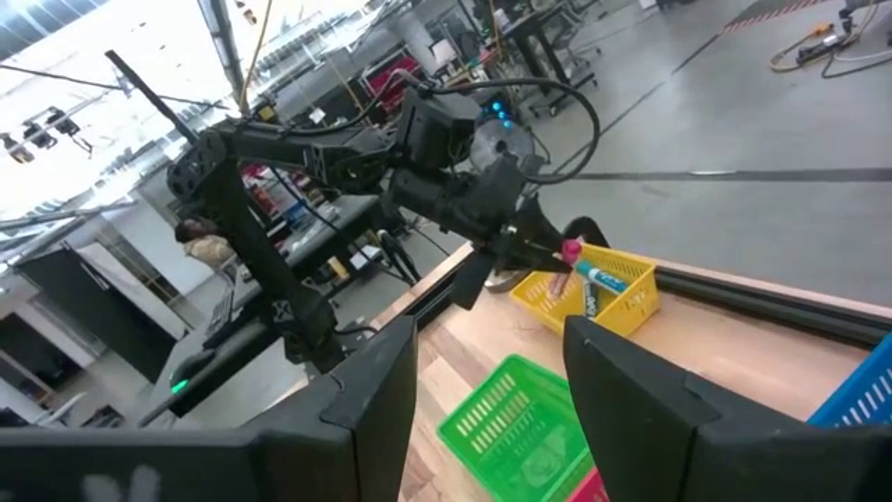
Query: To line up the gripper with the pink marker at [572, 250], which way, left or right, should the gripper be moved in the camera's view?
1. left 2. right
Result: 2
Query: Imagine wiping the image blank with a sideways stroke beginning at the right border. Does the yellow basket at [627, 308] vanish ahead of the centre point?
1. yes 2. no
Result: 1
